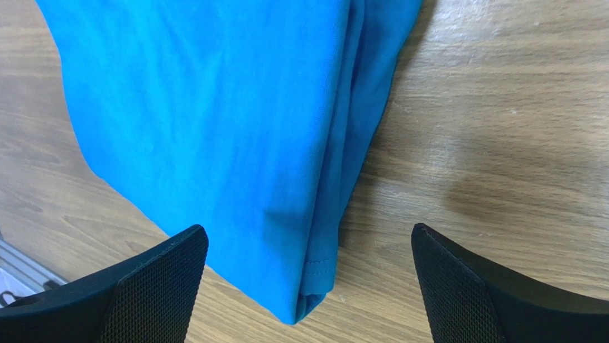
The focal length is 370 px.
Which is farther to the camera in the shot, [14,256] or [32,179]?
[14,256]

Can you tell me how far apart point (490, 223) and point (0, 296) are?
0.812 metres

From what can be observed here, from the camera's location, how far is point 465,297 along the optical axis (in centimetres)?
9.1

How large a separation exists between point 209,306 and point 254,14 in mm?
241

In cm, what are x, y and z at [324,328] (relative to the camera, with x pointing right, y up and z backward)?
(1.3, -10.2, -23.4)

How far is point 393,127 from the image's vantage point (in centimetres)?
16.5

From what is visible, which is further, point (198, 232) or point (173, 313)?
point (198, 232)

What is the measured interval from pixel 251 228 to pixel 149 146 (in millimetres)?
98

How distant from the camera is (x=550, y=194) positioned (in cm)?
13.7

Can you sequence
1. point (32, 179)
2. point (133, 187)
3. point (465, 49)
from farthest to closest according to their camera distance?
point (32, 179)
point (133, 187)
point (465, 49)

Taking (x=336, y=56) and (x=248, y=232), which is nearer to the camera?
(x=336, y=56)

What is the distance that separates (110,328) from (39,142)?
0.381m

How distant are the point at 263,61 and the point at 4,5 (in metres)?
0.313

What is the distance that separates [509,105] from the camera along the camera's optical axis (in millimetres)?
136

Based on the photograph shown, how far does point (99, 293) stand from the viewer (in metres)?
0.082

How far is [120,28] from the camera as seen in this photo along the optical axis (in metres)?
0.218

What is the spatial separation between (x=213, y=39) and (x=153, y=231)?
0.201 m

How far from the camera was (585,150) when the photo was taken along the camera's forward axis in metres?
0.126

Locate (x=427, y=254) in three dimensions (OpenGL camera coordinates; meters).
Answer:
(0.044, -0.029, -0.125)

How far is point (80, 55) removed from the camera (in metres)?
0.252

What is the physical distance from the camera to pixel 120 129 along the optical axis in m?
0.250

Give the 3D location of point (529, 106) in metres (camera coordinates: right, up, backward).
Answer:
(0.084, 0.024, -0.132)

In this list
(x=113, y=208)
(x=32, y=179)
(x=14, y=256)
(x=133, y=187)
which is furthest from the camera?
(x=14, y=256)
